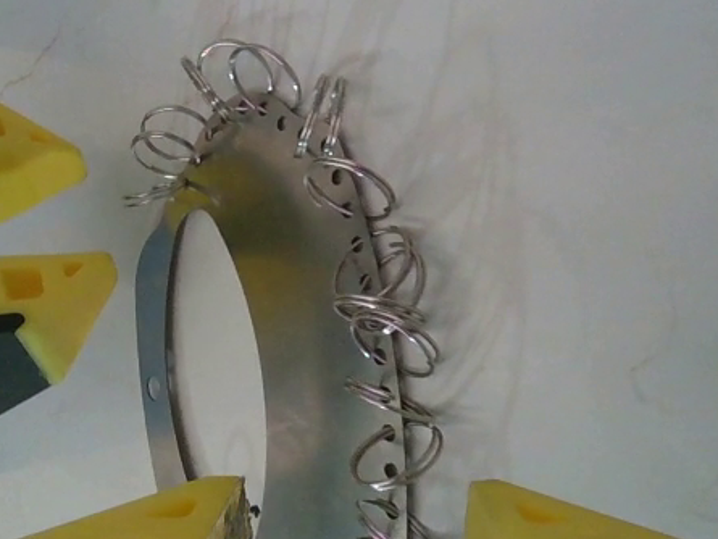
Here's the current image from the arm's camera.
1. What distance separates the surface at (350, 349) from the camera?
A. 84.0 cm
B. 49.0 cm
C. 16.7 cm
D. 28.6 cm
C
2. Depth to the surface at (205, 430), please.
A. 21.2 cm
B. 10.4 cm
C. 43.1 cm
A
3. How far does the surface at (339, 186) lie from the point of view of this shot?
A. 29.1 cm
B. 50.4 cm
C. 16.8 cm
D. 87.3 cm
C
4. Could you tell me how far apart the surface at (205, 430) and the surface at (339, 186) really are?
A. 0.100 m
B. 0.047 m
A
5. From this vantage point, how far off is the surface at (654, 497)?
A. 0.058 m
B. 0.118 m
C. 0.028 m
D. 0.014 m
B
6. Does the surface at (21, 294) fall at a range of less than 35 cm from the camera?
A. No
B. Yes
B
